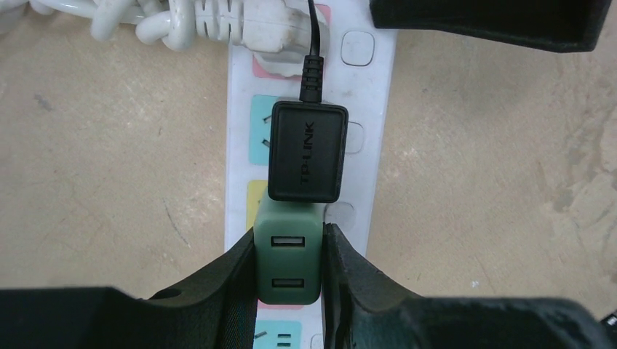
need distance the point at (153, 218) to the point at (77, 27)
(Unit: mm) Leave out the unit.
111
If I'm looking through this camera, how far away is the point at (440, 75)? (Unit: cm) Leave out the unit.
18.0
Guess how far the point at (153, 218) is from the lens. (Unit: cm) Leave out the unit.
19.1
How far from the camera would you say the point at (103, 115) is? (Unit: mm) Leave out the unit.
174
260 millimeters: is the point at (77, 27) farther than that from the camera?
No
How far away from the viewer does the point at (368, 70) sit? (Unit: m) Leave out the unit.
0.148
